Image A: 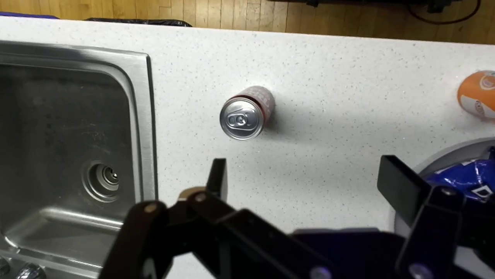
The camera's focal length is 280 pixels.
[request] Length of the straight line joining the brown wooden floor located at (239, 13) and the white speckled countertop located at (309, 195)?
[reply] 101.6 centimetres
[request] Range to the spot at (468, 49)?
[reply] 35.8 centimetres
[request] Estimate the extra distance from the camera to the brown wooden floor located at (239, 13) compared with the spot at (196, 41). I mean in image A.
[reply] 81.3 centimetres
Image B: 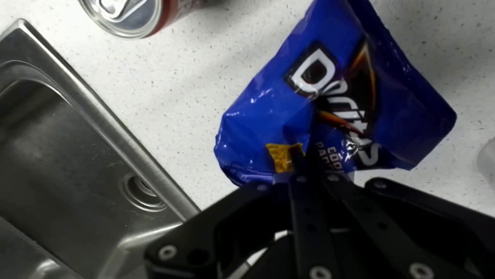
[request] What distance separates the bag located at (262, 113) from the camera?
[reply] 14.1 centimetres
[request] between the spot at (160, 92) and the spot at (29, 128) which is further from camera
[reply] the spot at (29, 128)
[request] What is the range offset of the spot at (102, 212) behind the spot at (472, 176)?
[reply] 37.9 centimetres
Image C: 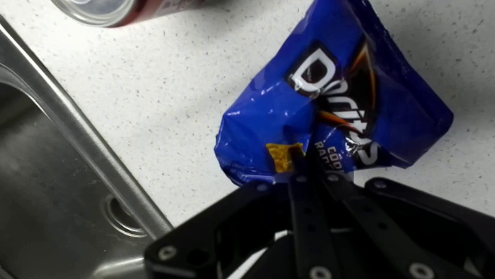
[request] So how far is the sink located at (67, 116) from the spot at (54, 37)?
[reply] 8.3 centimetres
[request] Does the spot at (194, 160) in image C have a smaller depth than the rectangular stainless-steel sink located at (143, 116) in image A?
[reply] yes
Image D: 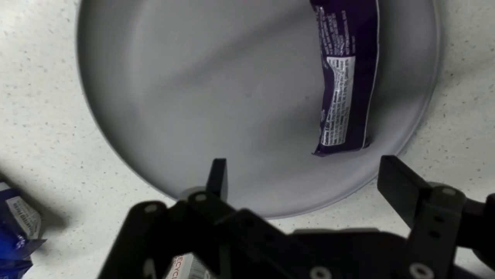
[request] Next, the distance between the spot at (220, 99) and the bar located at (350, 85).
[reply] 10.1 centimetres
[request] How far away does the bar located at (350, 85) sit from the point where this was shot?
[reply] 19.2 centimetres
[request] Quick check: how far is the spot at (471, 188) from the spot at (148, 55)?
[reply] 32.1 centimetres
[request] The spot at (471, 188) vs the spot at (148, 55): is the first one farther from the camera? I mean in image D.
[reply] yes
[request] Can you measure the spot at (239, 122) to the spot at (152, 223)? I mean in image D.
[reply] 15.4 centimetres
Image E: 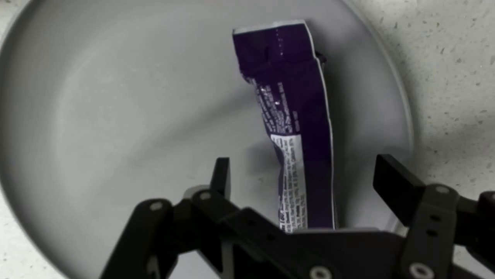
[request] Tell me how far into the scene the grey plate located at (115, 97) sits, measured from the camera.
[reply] 18.0 centimetres
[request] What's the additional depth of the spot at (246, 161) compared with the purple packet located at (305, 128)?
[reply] 4.1 centimetres
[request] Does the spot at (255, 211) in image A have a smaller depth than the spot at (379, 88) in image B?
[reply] no
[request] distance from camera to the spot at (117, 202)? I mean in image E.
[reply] 20.4 centimetres
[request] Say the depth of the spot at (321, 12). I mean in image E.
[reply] 15.5 centimetres
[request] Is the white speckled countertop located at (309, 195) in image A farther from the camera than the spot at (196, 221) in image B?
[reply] yes
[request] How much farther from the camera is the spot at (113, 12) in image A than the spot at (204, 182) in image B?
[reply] 97.6 centimetres
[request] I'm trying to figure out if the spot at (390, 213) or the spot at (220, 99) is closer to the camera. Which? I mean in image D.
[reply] the spot at (220, 99)
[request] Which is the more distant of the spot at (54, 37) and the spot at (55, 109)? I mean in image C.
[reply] the spot at (55, 109)
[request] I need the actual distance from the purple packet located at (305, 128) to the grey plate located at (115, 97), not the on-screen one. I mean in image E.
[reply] 12.1 centimetres
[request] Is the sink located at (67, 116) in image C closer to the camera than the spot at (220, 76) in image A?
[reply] yes
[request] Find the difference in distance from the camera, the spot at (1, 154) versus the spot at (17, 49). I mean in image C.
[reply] 27.5 centimetres
